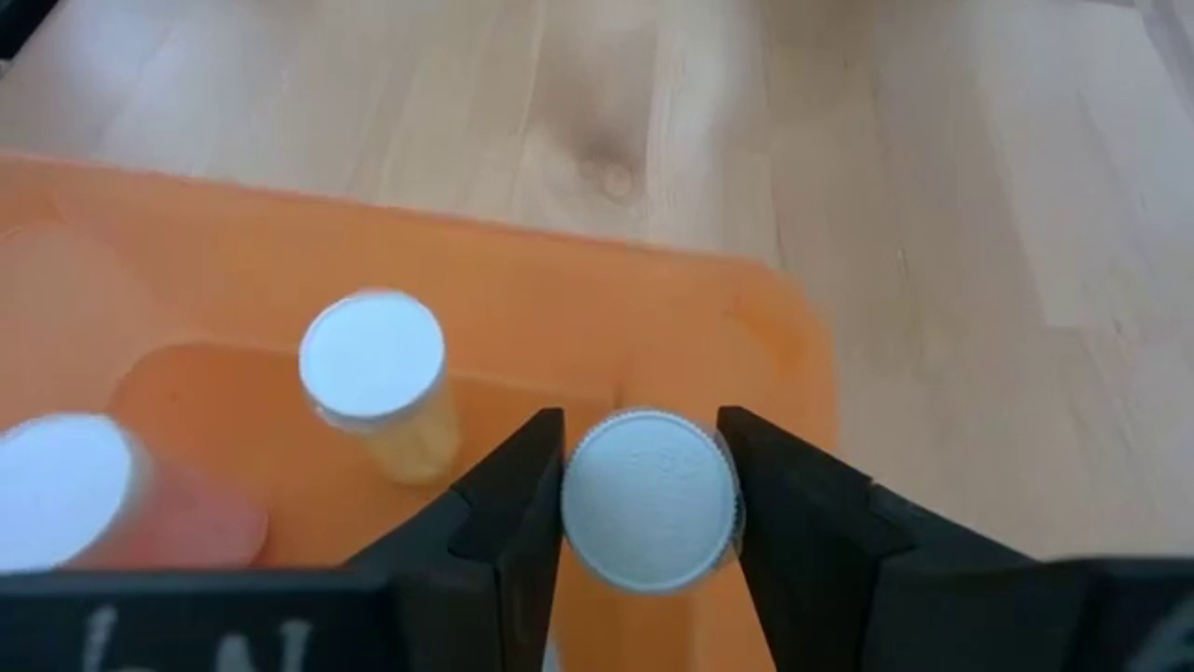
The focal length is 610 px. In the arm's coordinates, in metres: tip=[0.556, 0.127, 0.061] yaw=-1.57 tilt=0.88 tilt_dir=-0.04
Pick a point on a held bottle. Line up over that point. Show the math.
Held bottle: pixel (648, 503)
Spot straight below the gripper: (654, 441)
Gap right in the image: about -0.004 m
Gap up in the image: about -0.015 m
Image right, in the arm's axes = (cos(yaw), sin(yaw)) = (cos(-1.57), sin(-1.57)) = (0.001, -1.000)
Image up, in the arm's axes = (-sin(yaw), cos(yaw)) = (1.000, 0.001)
Move = gap right * image right + gap up * image up = -0.004 * (0.001, -1.000) + (-0.015) * (1.000, 0.001) = (-0.015, 0.004) m
New position = tip + move = (0.556, 0.127) + (-0.015, 0.004) = (0.541, 0.131) m
Distance to move = sqrt((-0.015)^2 + 0.004^2) = 0.016 m
Lined up before moving (within 0.02 m)? 0.016 < 0.02, so yes
